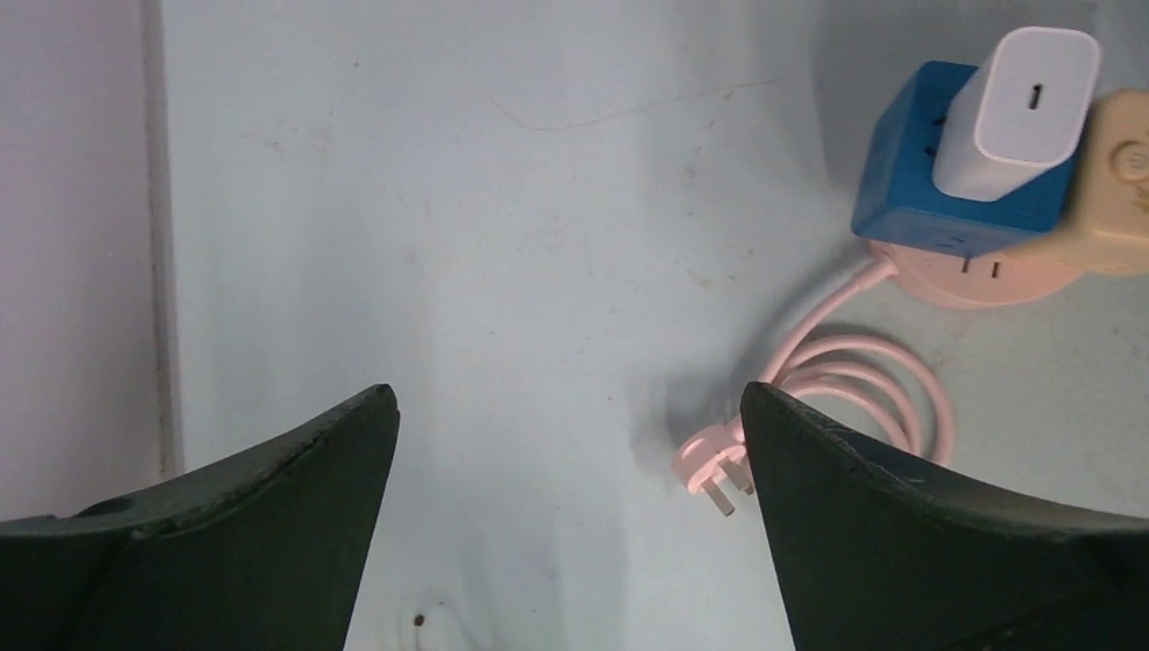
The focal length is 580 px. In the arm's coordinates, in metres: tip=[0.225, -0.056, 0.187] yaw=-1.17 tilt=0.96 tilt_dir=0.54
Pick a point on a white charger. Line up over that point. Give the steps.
White charger: pixel (1019, 109)
Going straight down, the gripper lands at: (636, 377)
Offset right in the image: about 0.132 m
Offset up in the image: about 0.086 m
Image right, in the arm's axes = (cos(yaw), sin(yaw)) = (cos(-1.17), sin(-1.17)) = (0.390, -0.921)
Image up, in the arm's axes = (-sin(yaw), cos(yaw)) = (0.921, 0.390)
Move = offset right * image right + offset up * image up = 0.132 * (0.390, -0.921) + 0.086 * (0.921, 0.390) = (0.131, -0.088) m
Target = tip + move = (0.225, -0.056) + (0.131, -0.088) = (0.356, -0.144) m
Distance to move = sqrt(0.131^2 + (-0.088)^2) = 0.158 m
Lined up before moving (within 0.02 m)? 0.158 >= 0.02, so no
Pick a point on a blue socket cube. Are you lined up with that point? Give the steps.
Blue socket cube: pixel (930, 194)
Going straight down, the gripper lands at: (636, 377)
Offset right in the image: about 0.122 m
Offset up in the image: about 0.072 m
Image right, in the arm's axes = (cos(yaw), sin(yaw)) = (cos(-1.17), sin(-1.17)) = (0.390, -0.921)
Image up, in the arm's axes = (-sin(yaw), cos(yaw)) = (0.921, 0.390)
Move = offset right * image right + offset up * image up = 0.122 * (0.390, -0.921) + 0.072 * (0.921, 0.390) = (0.114, -0.084) m
Target = tip + move = (0.225, -0.056) + (0.114, -0.084) = (0.339, -0.140) m
Distance to move = sqrt(0.114^2 + (-0.084)^2) = 0.142 m
Lined up (within 0.02 m)? 0.142 >= 0.02, so no
